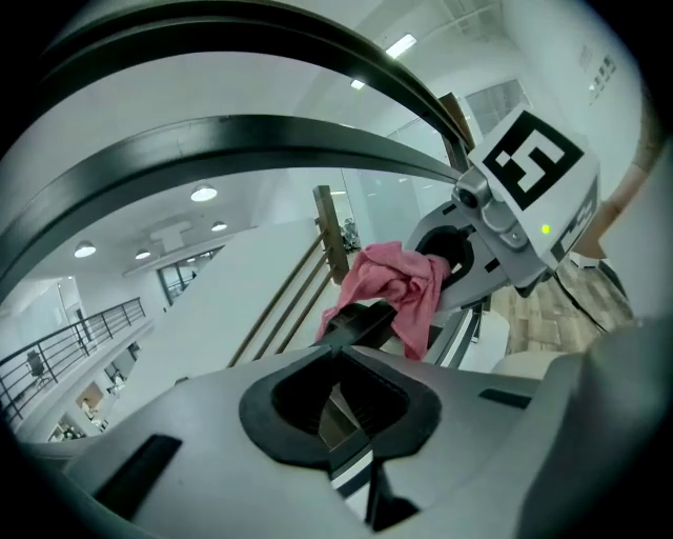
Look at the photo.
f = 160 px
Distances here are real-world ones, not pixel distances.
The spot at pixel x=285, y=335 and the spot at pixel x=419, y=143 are 361 cm apart.
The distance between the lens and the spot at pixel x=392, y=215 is 326 cm.
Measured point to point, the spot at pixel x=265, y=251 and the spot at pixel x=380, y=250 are 159 cm apart.
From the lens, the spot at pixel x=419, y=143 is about 222 cm away.
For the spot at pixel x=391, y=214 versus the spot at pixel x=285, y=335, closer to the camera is the spot at pixel x=285, y=335.
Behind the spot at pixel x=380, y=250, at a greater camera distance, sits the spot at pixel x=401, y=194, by 276 cm.
